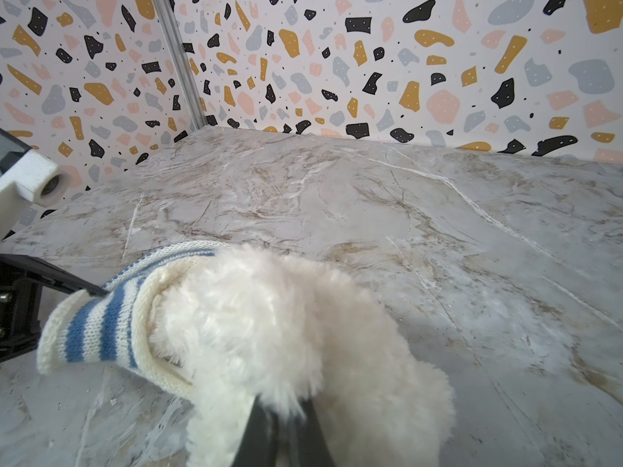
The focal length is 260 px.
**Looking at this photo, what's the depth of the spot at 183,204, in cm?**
~47.6 cm

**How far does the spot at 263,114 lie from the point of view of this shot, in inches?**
~28.9 in

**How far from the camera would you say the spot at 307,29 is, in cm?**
~56.9 cm

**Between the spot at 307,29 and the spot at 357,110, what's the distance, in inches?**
~7.6 in

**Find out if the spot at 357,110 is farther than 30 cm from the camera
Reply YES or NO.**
YES

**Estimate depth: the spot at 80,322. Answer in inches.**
~5.8 in

